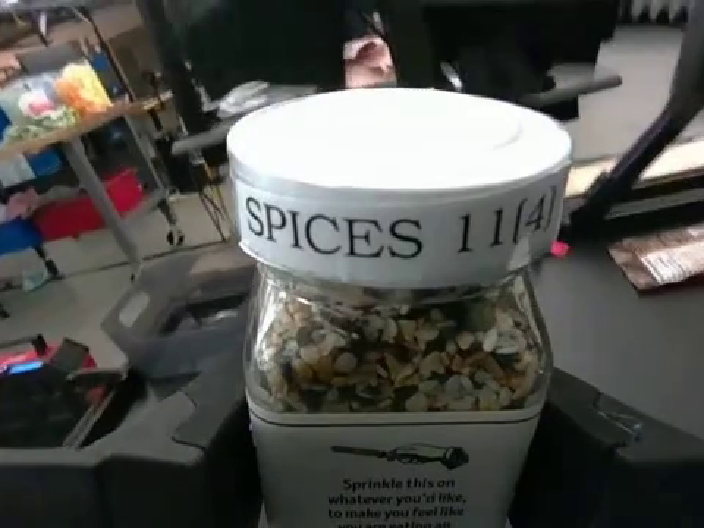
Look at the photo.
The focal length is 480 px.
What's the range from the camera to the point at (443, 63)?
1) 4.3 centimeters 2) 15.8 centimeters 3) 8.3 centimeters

2

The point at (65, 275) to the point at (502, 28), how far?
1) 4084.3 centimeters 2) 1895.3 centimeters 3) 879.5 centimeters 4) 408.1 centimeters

4

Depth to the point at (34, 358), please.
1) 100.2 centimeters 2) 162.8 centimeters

2

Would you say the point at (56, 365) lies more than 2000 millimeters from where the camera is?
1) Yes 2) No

2

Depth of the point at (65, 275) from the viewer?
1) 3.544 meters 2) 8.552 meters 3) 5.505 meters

1

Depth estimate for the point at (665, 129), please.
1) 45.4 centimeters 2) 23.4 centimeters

1

